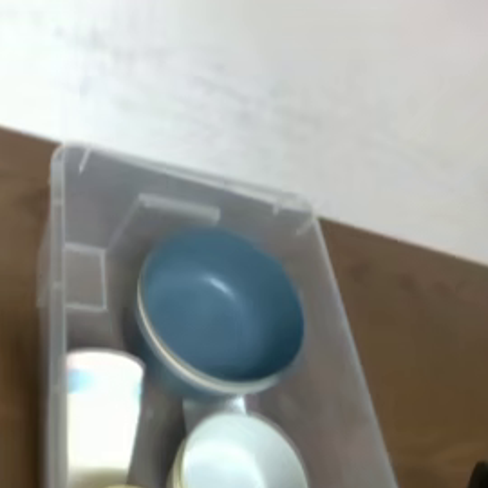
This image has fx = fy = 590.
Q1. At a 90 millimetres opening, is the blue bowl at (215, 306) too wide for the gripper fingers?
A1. Yep.

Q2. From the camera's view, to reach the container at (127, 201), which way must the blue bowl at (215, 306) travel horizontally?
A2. Left.

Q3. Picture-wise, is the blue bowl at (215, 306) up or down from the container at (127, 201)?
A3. Down.

